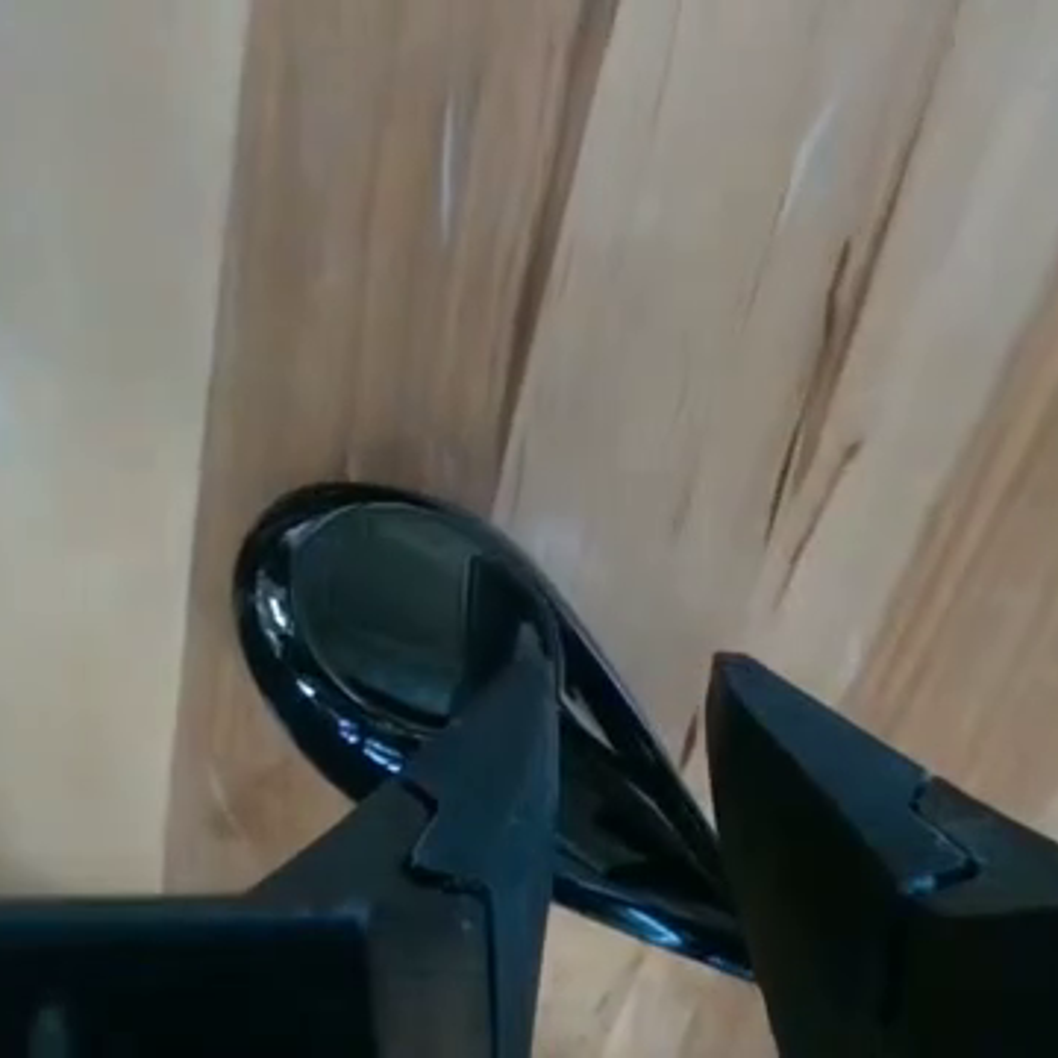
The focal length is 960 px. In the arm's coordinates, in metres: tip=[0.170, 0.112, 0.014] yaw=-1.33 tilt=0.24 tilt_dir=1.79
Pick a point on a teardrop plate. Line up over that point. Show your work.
Teardrop plate: pixel (374, 615)
Going straight down, the gripper lands at: (673, 597)
Offset right in the image ≈ -0.041 m
Offset up in the image ≈ -0.002 m
Image right, in the arm's axes = (cos(yaw), sin(yaw)) = (cos(-1.33), sin(-1.33)) = (0.238, -0.971)
Image up, in the arm's axes = (-sin(yaw), cos(yaw)) = (0.971, 0.238)
Move = offset right * image right + offset up * image up = -0.041 * (0.238, -0.971) + (-0.002) * (0.971, 0.238) = (-0.012, 0.039) m
New position = tip + move = (0.170, 0.112) + (-0.012, 0.039) = (0.158, 0.151) m
Length of the move = sqrt((-0.012)^2 + 0.039^2) = 0.041 m
Lined up before moving (within 0.02 m)? 0.041 >= 0.02, so no
